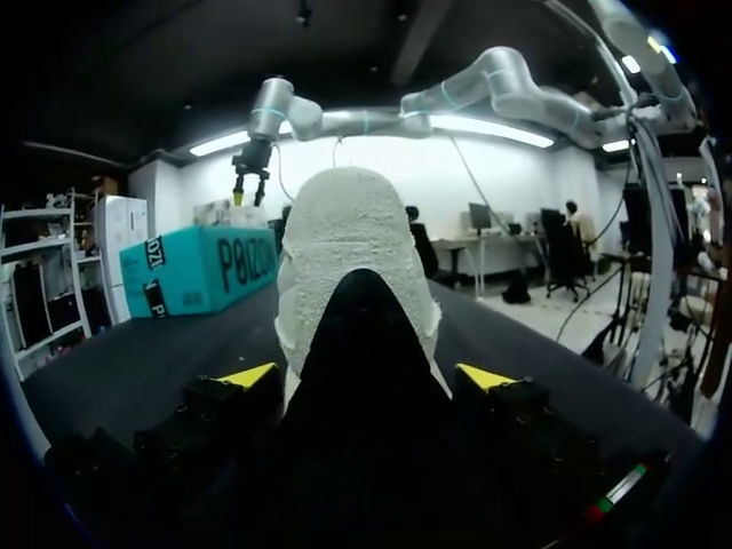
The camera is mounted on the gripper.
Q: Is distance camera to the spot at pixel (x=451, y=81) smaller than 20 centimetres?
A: No.
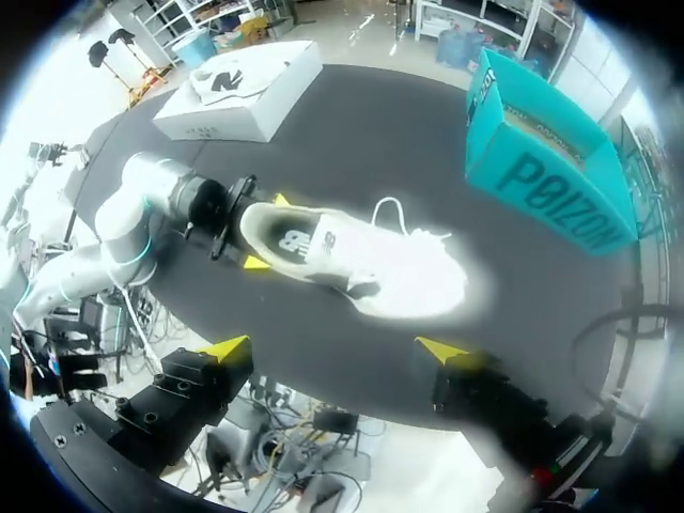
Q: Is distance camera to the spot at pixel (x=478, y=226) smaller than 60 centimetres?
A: Yes.
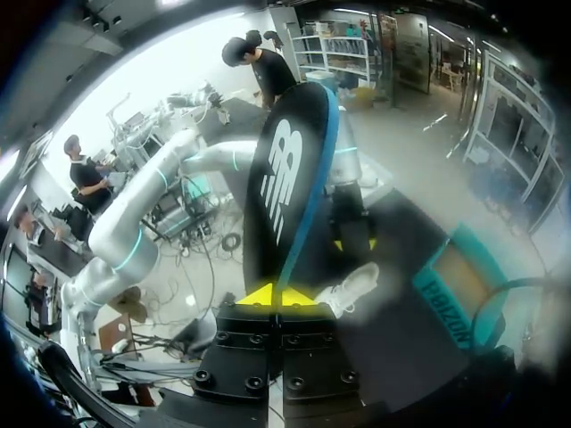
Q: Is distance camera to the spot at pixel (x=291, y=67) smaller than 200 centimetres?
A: No.
